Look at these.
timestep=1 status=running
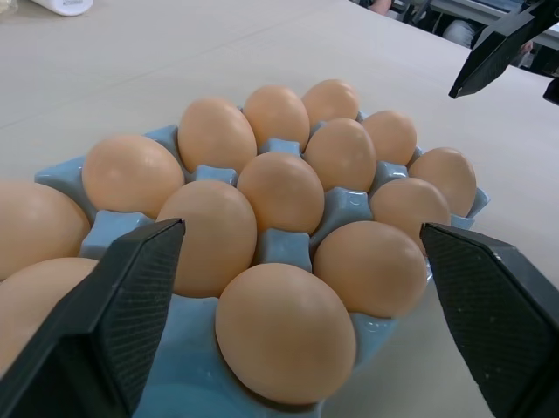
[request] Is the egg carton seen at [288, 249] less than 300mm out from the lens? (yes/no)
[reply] yes
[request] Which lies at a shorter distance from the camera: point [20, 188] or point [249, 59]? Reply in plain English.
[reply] Comparing point [20, 188] and point [249, 59], the smaller distance from the camera belongs to point [20, 188].
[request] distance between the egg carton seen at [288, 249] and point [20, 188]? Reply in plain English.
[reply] A string stretched from the egg carton seen at [288, 249] to point [20, 188] would measure 104mm.
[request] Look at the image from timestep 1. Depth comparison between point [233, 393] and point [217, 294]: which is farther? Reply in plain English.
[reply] Between point [233, 393] and point [217, 294], the one lying at greater depth is point [217, 294].
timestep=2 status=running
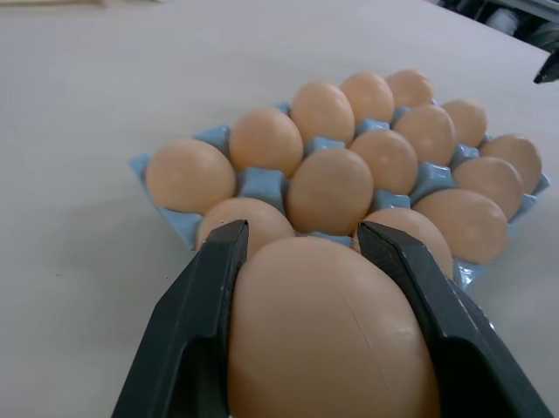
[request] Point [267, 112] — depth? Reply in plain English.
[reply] The distance from the camera to point [267, 112] is 181mm.
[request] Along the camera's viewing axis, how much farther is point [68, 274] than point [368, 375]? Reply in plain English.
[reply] In this image, point [68, 274] is behind point [368, 375] by roughly 94mm.
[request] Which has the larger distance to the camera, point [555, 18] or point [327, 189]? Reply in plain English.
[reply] In terms of distance to the camera, between point [555, 18] and point [327, 189] the larger belongs to point [555, 18].
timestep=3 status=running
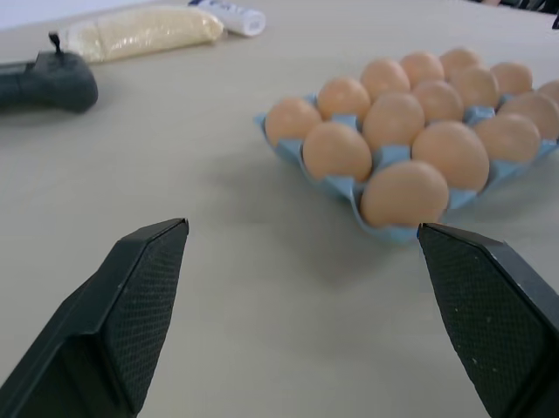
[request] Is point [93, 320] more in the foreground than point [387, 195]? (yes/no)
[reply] yes
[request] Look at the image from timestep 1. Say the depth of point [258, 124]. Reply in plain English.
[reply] The depth of point [258, 124] is 195mm.
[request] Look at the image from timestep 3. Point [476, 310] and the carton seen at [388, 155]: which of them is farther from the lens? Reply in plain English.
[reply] Between point [476, 310] and the carton seen at [388, 155], the one lying at greater depth is the carton seen at [388, 155].
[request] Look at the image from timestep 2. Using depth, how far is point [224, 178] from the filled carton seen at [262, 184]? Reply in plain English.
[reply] The filled carton seen at [262, 184] lies at a distance from point [224, 178] of about 20mm.
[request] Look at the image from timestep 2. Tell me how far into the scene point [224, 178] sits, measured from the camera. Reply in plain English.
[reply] Point [224, 178] appears at a camera distance of 158mm.
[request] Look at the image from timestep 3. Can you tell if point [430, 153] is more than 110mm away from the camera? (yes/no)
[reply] yes
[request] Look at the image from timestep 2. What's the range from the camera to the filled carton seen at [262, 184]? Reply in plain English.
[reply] In camera coordinates, the filled carton seen at [262, 184] has a depth of 169mm.
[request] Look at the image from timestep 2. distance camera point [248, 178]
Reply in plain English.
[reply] The photo places point [248, 178] at a depth of 169mm.
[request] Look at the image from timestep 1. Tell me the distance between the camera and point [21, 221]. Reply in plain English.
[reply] Point [21, 221] lies at roughly 117mm from the camera.
